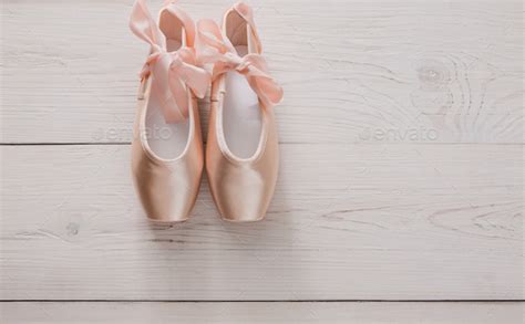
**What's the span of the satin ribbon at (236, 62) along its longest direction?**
Roughly 11.3 centimetres

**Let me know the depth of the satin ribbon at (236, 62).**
Roughly 83.5 centimetres

